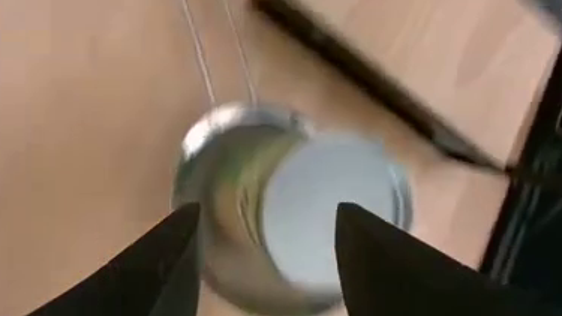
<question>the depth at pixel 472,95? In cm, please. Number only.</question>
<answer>32.7</answer>
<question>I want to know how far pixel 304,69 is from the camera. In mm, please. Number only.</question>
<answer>315</answer>
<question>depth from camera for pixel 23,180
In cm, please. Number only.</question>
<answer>23.5</answer>
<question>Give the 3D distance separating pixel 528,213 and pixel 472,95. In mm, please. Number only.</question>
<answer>149</answer>
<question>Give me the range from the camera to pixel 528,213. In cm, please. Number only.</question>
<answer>42.1</answer>
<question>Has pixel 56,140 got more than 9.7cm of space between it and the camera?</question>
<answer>Yes</answer>
